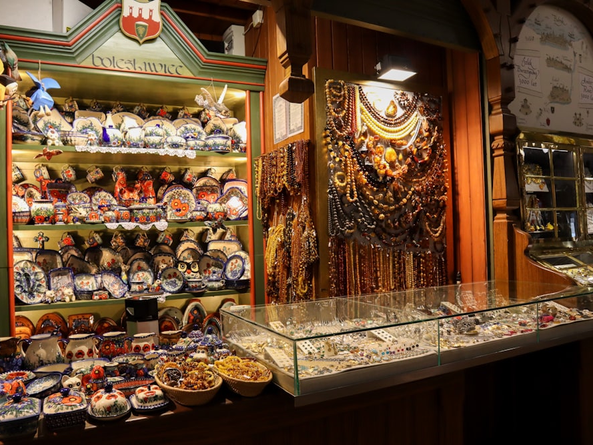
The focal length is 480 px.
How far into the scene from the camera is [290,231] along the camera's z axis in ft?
10.4

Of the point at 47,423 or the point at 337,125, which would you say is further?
the point at 337,125

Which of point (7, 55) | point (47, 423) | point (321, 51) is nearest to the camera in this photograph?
point (47, 423)

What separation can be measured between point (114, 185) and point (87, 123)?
50cm

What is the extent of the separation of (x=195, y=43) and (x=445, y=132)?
6.37ft

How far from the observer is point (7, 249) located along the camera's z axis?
2831 millimetres

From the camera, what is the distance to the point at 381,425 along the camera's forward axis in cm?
196

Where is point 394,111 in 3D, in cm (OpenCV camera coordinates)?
(70, -79, 339)

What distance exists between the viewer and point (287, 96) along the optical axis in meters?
2.22

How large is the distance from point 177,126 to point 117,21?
2.70 ft

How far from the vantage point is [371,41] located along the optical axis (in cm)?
333

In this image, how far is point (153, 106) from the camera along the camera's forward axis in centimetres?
377

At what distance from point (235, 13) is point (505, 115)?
2380 millimetres

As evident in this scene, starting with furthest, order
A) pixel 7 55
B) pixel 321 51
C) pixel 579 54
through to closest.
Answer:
1. pixel 579 54
2. pixel 321 51
3. pixel 7 55

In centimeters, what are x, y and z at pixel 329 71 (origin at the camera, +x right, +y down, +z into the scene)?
(22, -99, 311)

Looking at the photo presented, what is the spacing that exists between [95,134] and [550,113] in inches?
131

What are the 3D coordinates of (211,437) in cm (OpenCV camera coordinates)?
(-29, 72, 158)

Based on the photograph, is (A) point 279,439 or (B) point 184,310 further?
(B) point 184,310

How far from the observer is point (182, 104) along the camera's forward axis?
3784mm

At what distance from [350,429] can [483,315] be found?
78 centimetres

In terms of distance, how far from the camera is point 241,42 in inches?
154

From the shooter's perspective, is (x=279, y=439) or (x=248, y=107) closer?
(x=279, y=439)

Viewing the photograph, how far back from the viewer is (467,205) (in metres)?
3.43
